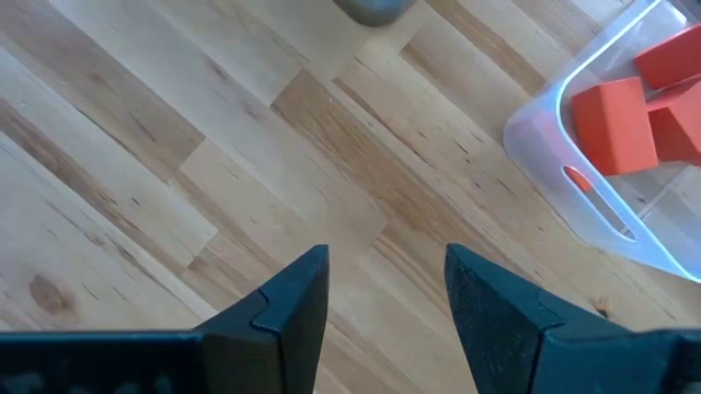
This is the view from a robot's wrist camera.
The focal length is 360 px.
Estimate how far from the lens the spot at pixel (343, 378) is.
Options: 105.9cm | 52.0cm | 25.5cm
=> 25.5cm
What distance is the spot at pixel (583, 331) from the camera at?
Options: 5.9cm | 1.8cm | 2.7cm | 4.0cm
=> 5.9cm
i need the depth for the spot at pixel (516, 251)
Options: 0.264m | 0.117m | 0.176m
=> 0.264m
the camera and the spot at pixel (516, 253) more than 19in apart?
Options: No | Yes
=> No
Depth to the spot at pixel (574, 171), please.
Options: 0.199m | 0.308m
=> 0.199m
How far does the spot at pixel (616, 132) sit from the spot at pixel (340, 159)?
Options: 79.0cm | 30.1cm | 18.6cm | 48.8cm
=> 18.6cm
